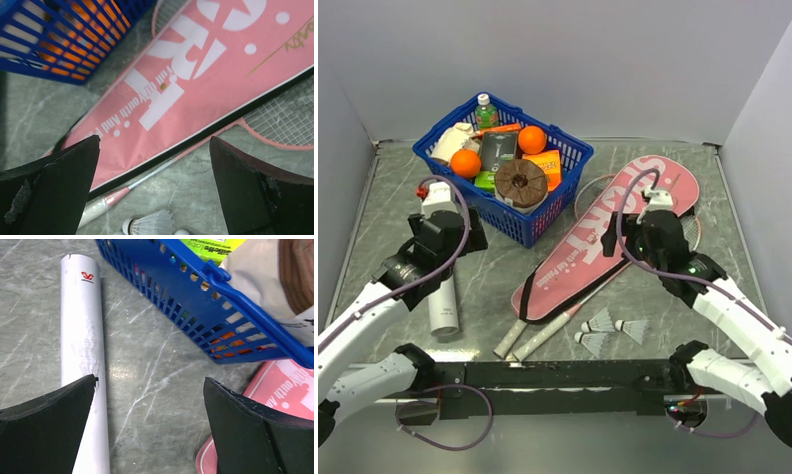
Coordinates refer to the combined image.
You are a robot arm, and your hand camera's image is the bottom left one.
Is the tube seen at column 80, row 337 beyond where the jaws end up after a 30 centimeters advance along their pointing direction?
Nope

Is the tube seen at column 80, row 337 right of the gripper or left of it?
left

